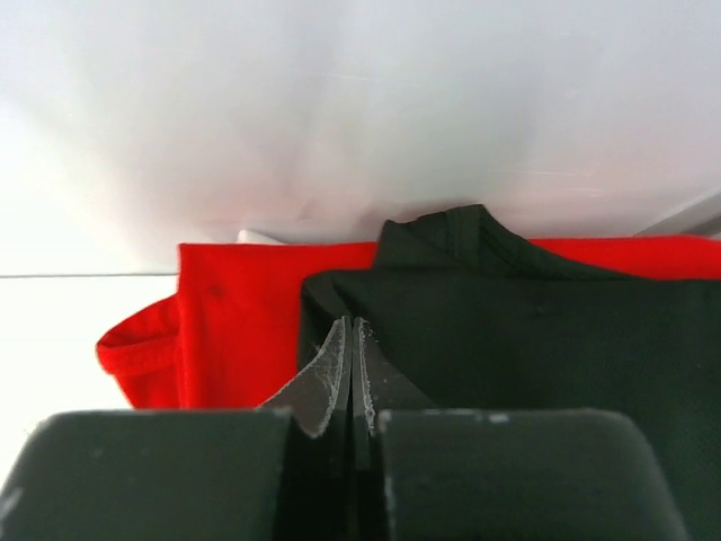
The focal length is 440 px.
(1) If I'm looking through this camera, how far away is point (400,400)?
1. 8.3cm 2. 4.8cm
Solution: 1
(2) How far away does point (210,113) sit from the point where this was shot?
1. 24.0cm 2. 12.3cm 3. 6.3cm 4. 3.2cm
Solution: 2
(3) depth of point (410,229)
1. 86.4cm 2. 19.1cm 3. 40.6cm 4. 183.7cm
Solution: 2
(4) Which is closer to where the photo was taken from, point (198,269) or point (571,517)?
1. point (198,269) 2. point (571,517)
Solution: 2
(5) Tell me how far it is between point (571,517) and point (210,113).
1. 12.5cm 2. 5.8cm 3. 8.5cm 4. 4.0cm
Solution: 1
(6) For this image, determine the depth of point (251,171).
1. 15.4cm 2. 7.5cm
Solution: 1
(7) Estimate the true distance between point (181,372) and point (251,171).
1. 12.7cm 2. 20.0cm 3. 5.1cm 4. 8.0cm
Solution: 4
